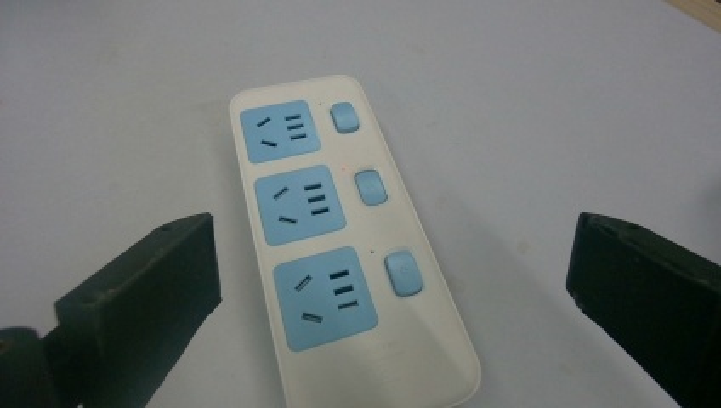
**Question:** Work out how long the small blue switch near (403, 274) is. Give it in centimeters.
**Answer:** About 1.8 centimeters, I think.

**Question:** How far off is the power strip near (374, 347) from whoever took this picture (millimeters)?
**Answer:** About 134 millimeters from the camera.

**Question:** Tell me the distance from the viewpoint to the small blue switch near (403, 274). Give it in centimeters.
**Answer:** Maybe 14.6 centimeters.

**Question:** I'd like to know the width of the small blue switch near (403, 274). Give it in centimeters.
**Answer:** roughly 1.2 centimeters

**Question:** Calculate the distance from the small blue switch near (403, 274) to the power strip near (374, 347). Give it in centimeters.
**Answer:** roughly 3.0 centimeters

